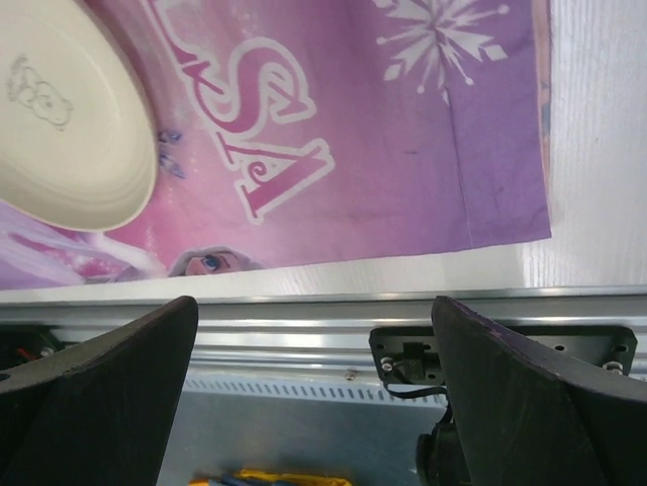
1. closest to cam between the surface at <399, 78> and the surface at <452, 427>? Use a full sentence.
For the surface at <399, 78> versus the surface at <452, 427>, closer to the camera is the surface at <399, 78>.
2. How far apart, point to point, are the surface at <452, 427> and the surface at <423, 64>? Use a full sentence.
The Euclidean distance from the surface at <452, 427> to the surface at <423, 64> measures 0.218 m.
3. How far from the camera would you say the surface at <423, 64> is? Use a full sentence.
Judging by eye, the surface at <423, 64> is 0.207 m from the camera.
